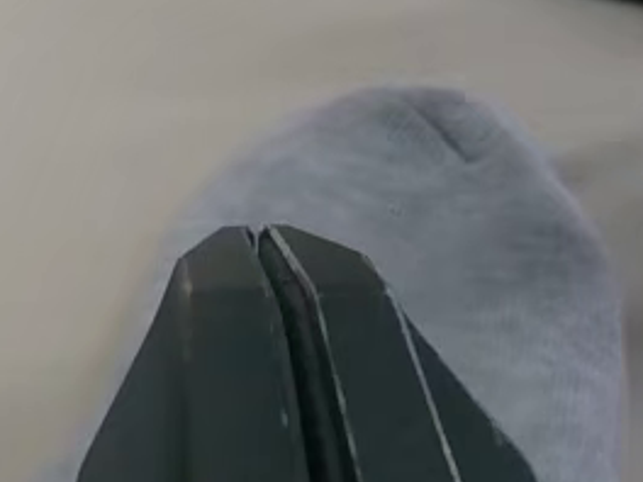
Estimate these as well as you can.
the surface at column 576, row 139 depth (from camera): 255 millimeters
more distant of the surface at column 205, row 356 / the surface at column 636, row 188: The surface at column 636, row 188
the surface at column 425, row 424 z-depth: 69 millimeters
depth to the surface at column 237, row 137: 231 millimeters
the surface at column 205, row 135 observed depth: 229 millimeters
the surface at column 383, row 139 camera distance: 206 millimeters
